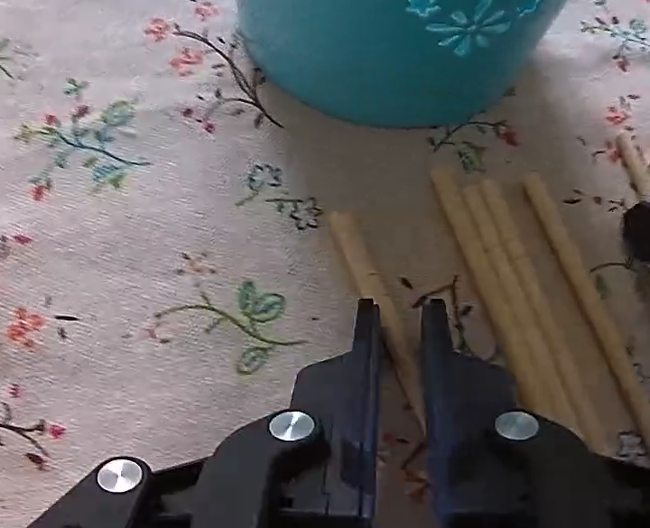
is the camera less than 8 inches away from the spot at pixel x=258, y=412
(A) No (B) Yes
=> (B)
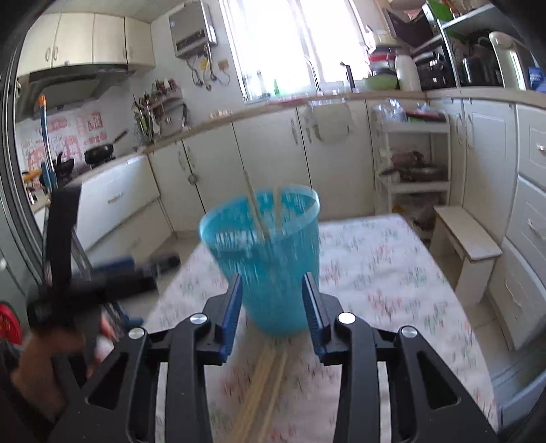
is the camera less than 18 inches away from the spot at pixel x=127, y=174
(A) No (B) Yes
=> (A)
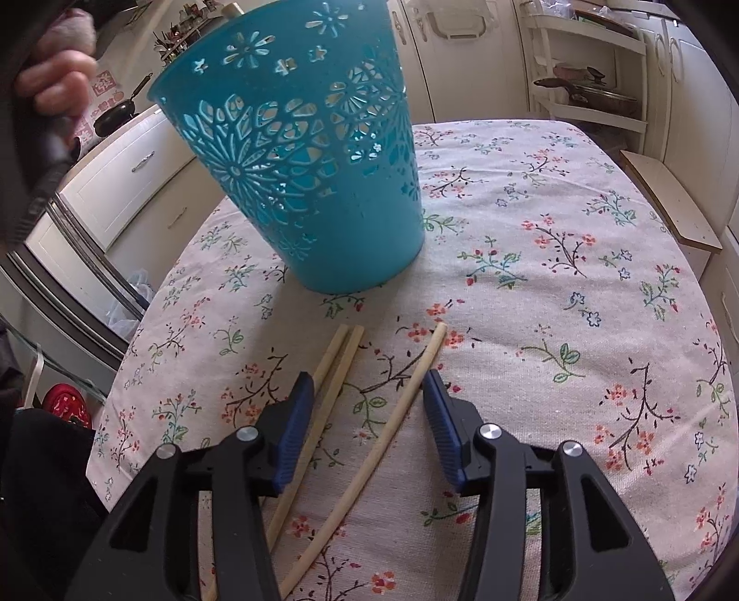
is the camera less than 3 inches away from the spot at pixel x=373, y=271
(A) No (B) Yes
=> (A)
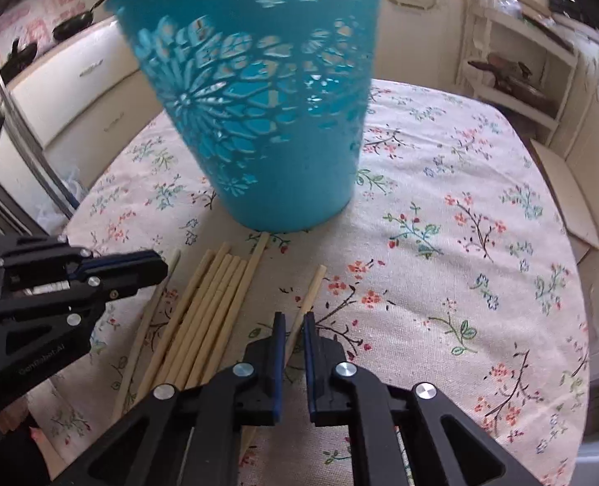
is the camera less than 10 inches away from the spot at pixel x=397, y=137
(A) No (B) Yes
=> (B)
